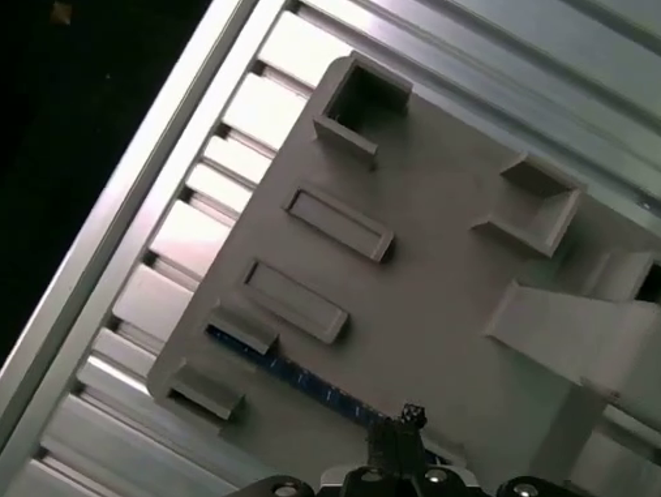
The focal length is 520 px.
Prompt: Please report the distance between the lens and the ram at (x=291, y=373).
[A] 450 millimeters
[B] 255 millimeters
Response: [B] 255 millimeters

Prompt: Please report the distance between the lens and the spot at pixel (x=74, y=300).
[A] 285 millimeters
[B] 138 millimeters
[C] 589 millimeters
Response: [A] 285 millimeters

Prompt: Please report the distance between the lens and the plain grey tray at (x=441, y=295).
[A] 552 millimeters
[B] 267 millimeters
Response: [B] 267 millimeters

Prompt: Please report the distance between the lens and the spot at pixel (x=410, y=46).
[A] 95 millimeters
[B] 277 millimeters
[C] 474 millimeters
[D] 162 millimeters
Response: [B] 277 millimeters

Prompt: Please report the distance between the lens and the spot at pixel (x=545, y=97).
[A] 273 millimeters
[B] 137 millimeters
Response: [A] 273 millimeters

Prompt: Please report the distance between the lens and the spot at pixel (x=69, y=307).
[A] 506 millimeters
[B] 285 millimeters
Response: [B] 285 millimeters

